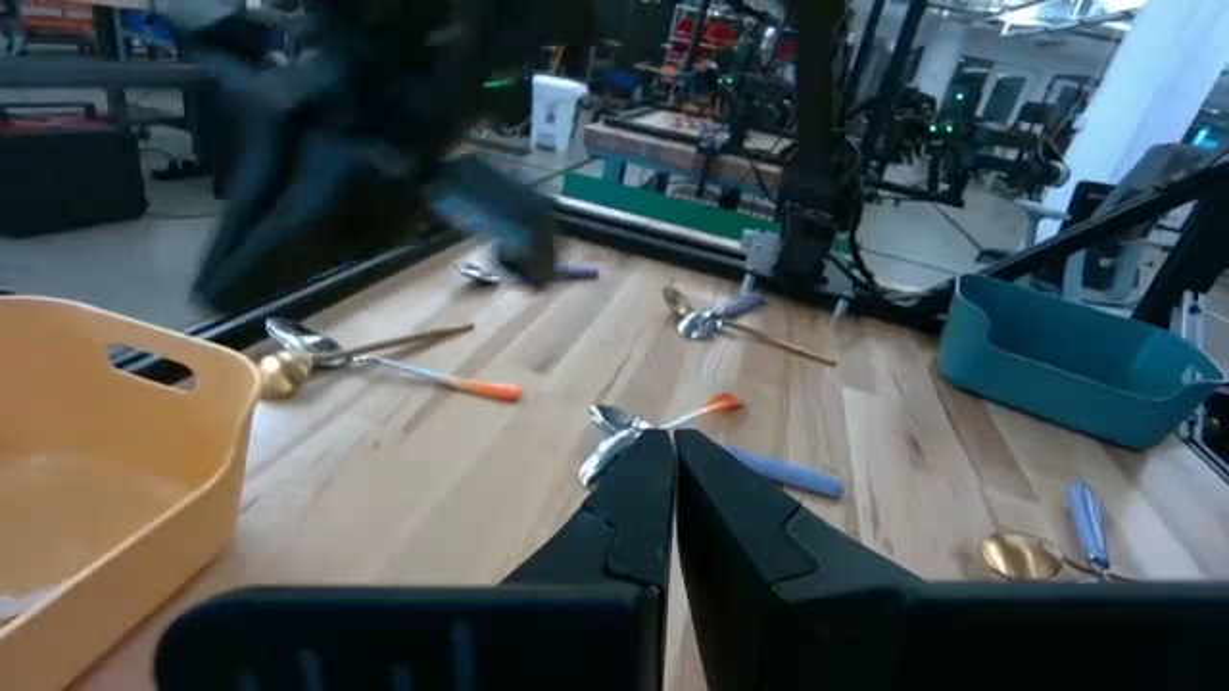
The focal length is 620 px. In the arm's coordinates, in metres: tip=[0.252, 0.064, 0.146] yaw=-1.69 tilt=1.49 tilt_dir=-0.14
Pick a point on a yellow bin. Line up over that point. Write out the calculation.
Yellow bin: at (121, 444)
Spot straight below the gripper: below the image
Offset right in the image ≈ -0.225 m
Offset up in the image ≈ 0.155 m
Image right, in the arm's axes = (cos(yaw), sin(yaw)) = (cos(-1.69), sin(-1.69)) = (-0.119, -0.993)
Image up, in the arm's axes = (-sin(yaw), cos(yaw)) = (0.993, -0.119)
Move = offset right · image right + offset up · image up = -0.225 · (-0.119, -0.993) + 0.155 · (0.993, -0.119) = (0.181, 0.205) m
Target = tip + move = (0.252, 0.064) + (0.181, 0.205) = (0.433, 0.269) m
Distance to move = √(0.181² + 0.205²) = 0.273 m
Lined up to begin with (within 0.02 m)? 0.273 ≥ 0.02, so no
